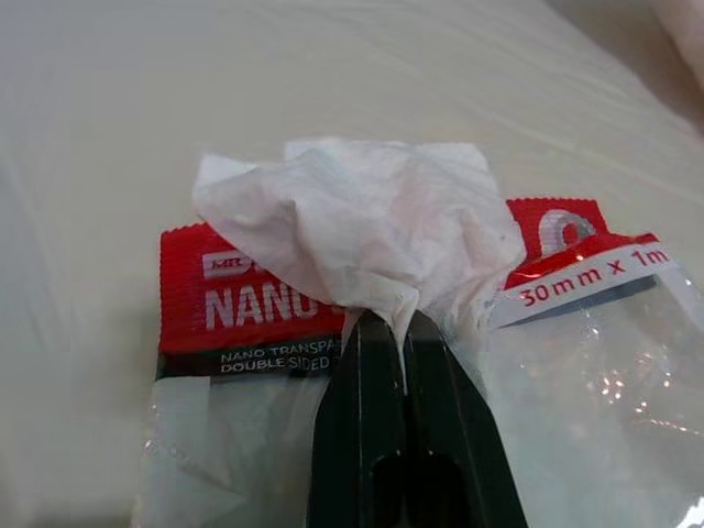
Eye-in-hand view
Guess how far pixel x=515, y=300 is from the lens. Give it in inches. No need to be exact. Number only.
4
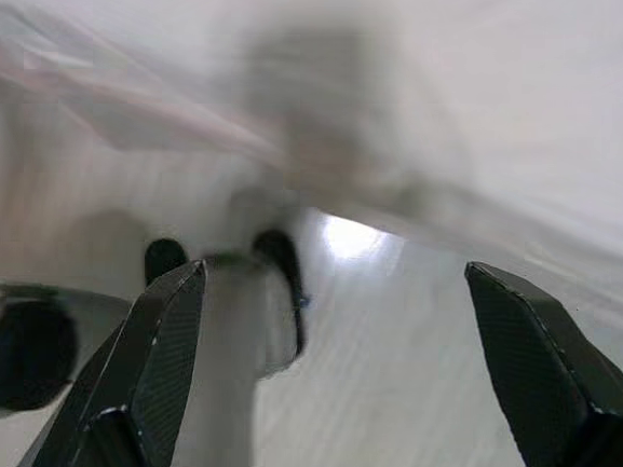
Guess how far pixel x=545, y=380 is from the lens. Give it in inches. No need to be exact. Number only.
3
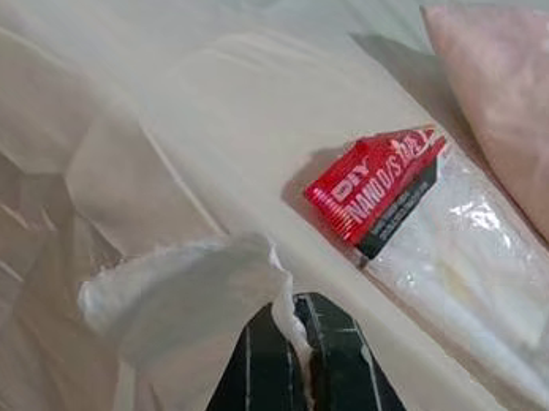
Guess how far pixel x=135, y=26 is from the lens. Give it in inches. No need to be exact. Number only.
15
